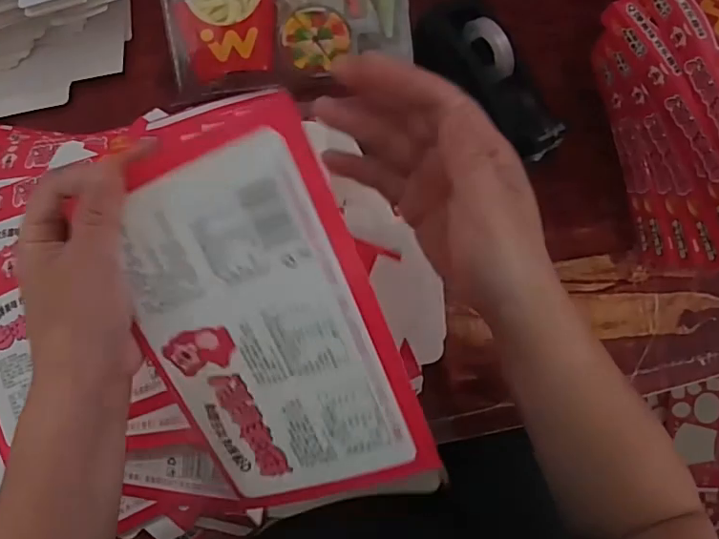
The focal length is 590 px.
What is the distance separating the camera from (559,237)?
47.9 centimetres

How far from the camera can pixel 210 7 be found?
0.44 metres

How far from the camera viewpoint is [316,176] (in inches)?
10.18

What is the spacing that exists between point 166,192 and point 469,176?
0.14m

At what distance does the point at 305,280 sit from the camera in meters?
0.27

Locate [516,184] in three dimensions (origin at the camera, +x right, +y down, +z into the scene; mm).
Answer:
(77, -42, 276)

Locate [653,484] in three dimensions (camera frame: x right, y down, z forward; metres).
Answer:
(0.186, 0.124, 0.312)

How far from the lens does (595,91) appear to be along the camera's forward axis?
20.11 inches

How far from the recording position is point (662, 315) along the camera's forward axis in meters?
0.48

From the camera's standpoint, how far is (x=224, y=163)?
0.25 metres

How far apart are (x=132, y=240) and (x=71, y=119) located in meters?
0.27

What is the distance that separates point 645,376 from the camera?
470mm

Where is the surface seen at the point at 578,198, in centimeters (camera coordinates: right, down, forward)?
(19.1, -6.5, 48.6)

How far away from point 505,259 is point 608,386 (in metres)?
0.10

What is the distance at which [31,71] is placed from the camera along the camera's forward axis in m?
0.47
